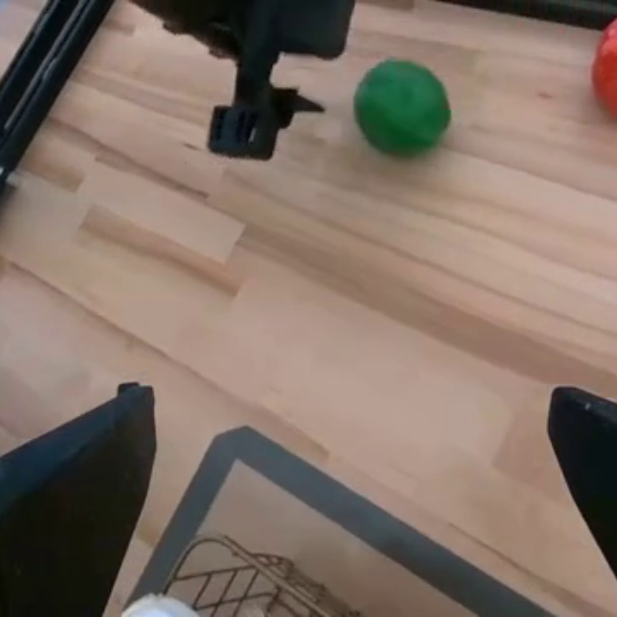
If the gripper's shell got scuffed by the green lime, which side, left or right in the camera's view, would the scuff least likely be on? left
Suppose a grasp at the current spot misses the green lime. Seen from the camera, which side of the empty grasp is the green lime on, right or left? right
